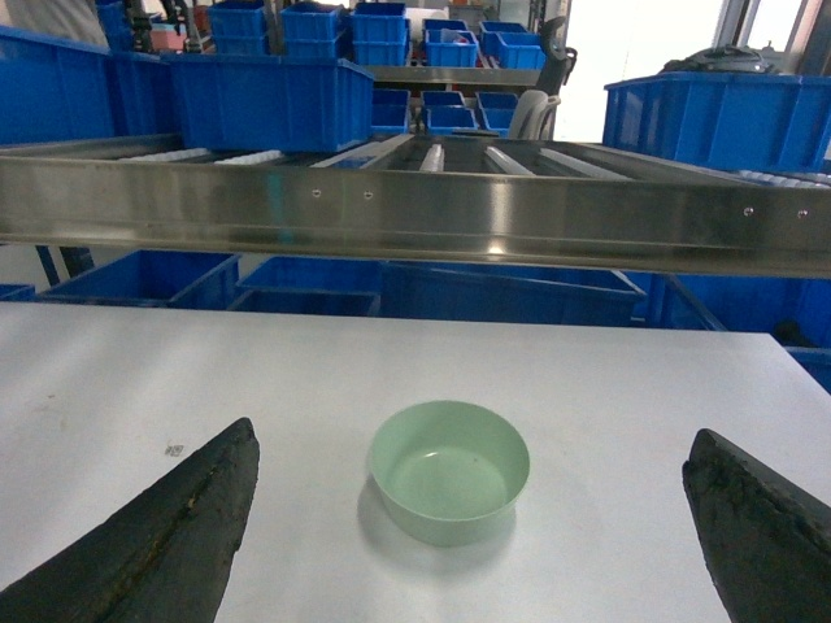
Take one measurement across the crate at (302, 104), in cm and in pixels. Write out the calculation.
Physical size: about 40.6 cm
Opposite edges: (178, 101), (370, 106)
Size in the image = sqrt((370 - 178)^2 + (106 - 101)^2) = 192 px
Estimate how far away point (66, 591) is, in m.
0.061
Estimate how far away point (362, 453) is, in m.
0.438
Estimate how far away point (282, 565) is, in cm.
35.0
